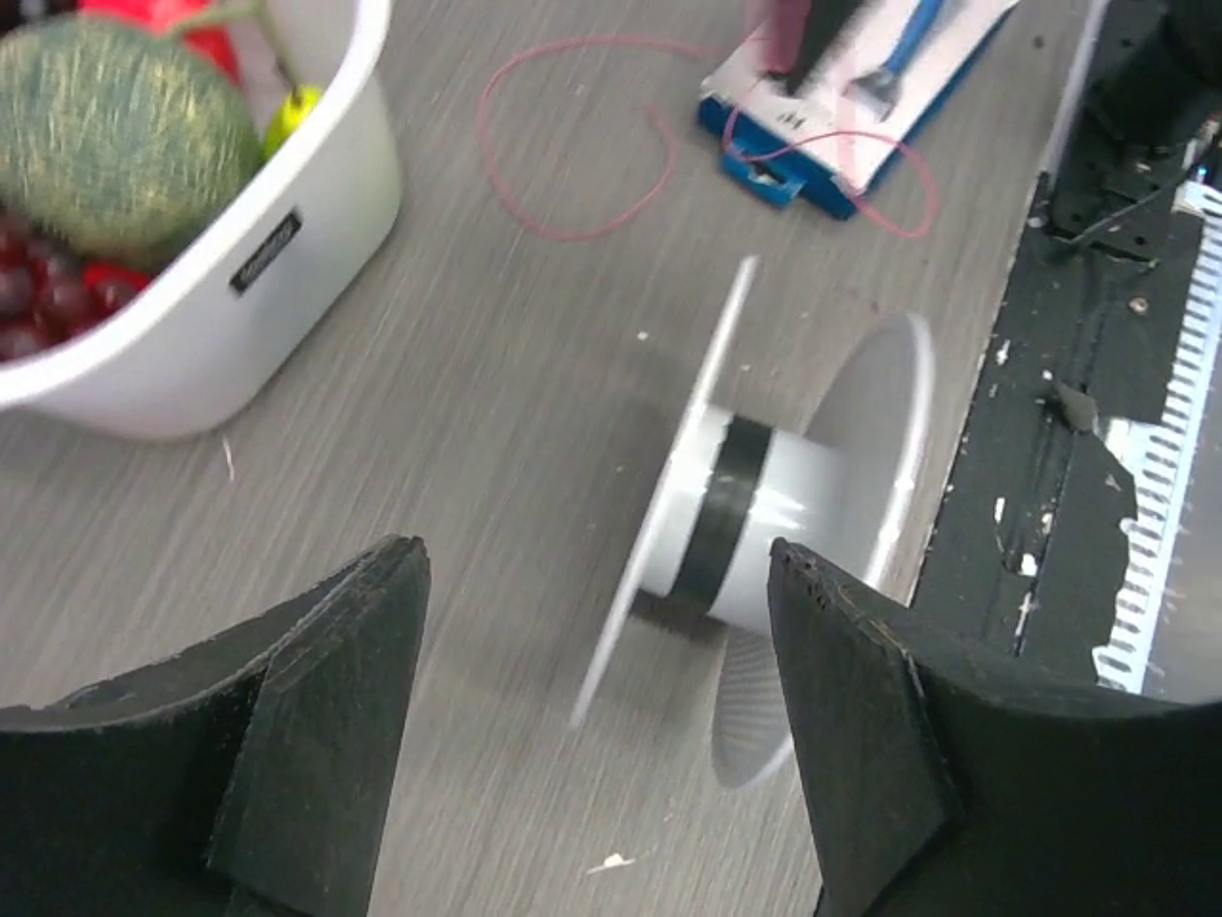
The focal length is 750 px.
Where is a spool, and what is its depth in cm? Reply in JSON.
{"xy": [745, 482], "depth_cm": 27.5}
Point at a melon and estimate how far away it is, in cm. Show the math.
Position in the image: (128, 138)
Endpoints: (45, 227), (174, 40)
Size in pixels = √((174 - 45)² + (227 - 40)²) = 227 px
Physical size ≈ 10.6 cm
Depth = focal length · physical size / size in pixels = 750 · 10.6 / 227 = 35.0 cm
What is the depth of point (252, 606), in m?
0.390
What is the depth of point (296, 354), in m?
0.424
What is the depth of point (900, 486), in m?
0.210
